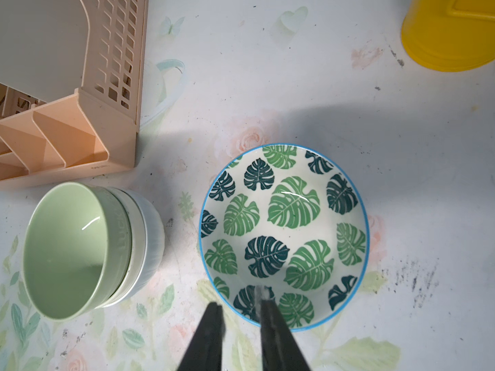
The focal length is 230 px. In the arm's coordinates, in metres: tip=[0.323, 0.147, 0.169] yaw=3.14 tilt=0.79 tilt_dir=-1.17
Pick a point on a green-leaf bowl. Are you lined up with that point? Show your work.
Green-leaf bowl: pixel (284, 232)
Where the gripper would land if lowered vertically: (285, 274)
Gap right in the picture ~ 0.000 m
Gap up in the picture ~ 0.033 m
Picture right, in the arm's axes = (cos(yaw), sin(yaw)) = (cos(3.14), sin(3.14)) = (-1.000, 0.002)
Picture up, in the arm's axes = (-sin(yaw), cos(yaw)) = (-0.002, -1.000)
Move = gap right * picture right + gap up * picture up = 0.000 * (-1.000, 0.002) + 0.033 * (-0.002, -1.000) = (0.000, -0.033) m
Goal = tip + move = (0.323, 0.147) + (0.000, -0.033) = (0.323, 0.114) m
Distance to move = sqrt(0.000**2 + (-0.033)**2) = 0.033 m
Lined up (within 0.02 m)? 0.033 >= 0.02, so no
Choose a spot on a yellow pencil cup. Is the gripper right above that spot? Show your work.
Yellow pencil cup: pixel (457, 19)
Where the gripper would land if lowered vertically: (285, 274)
Gap right in the picture ~ 0.145 m
Gap up in the picture ~ 0.182 m
Picture right, in the arm's axes = (cos(yaw), sin(yaw)) = (cos(3.14), sin(3.14)) = (-1.000, 0.002)
Picture up, in the arm's axes = (-sin(yaw), cos(yaw)) = (-0.002, -1.000)
Move = gap right * picture right + gap up * picture up = 0.145 * (-1.000, 0.002) + 0.182 * (-0.002, -1.000) = (-0.145, -0.182) m
Goal = tip + move = (0.323, 0.147) + (-0.145, -0.182) = (0.178, -0.035) m
Distance to move = sqrt((-0.145)**2 + (-0.182)**2) = 0.233 m
Lined up (within 0.02 m)? 0.233 >= 0.02, so no
